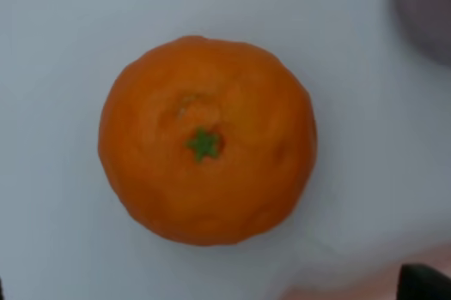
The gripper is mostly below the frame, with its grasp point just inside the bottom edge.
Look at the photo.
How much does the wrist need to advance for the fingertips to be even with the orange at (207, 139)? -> 4 cm
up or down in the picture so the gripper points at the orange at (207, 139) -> up
